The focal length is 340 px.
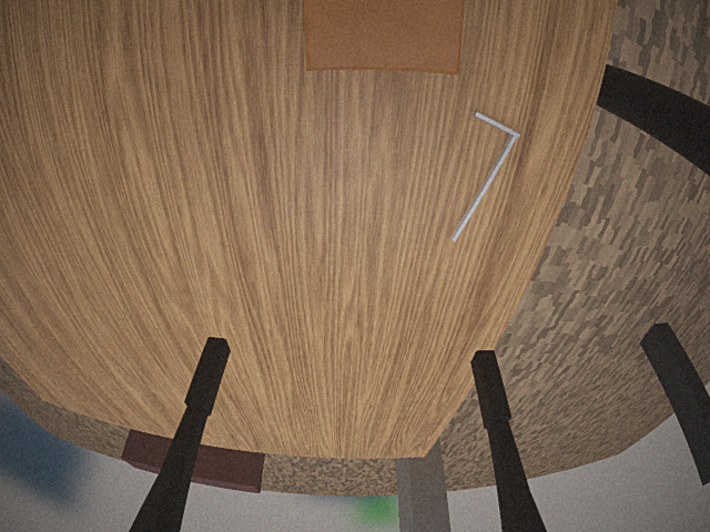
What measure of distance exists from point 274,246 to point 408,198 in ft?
0.302

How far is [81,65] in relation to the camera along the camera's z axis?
0.132m

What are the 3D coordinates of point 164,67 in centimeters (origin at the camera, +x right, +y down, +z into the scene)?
(-10.2, -10.7, 14.2)

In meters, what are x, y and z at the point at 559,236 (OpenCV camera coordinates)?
(0.738, -0.106, 1.078)

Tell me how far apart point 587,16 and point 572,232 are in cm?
115.6

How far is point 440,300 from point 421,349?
63 mm

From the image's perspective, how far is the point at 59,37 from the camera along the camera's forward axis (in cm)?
11.6

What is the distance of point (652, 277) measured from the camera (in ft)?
3.991

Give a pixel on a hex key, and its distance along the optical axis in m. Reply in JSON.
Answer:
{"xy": [494, 169], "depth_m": 0.181}

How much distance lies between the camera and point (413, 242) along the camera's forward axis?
0.219 metres

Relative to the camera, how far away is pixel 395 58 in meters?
0.092

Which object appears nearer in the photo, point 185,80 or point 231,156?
point 185,80

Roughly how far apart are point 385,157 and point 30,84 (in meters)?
0.247

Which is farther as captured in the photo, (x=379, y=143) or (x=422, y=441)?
(x=422, y=441)

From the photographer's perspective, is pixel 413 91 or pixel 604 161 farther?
pixel 604 161

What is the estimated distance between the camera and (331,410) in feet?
1.227

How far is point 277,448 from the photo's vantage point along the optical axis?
0.470 metres

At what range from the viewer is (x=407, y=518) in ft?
4.855
